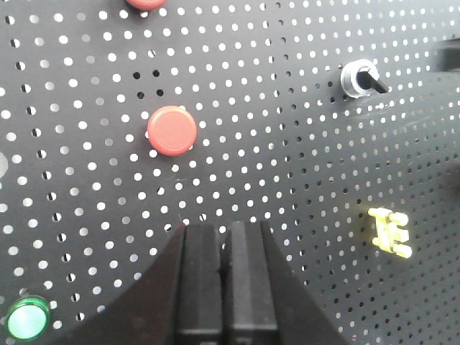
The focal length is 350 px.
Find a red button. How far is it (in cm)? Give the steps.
Location: (171, 129)
Edges: (146, 130), (197, 130)
Span in pixels = 197 - 146 = 51 px
True span ≈ 4.0 cm
Distance from the camera = focal length × true span / span in pixels = 350 × 4.0 / 51 = 27.5 cm
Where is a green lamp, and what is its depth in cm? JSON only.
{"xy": [28, 318], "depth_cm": 24.8}
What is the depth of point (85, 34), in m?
0.270
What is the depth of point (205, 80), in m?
0.309
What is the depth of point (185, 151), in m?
0.290
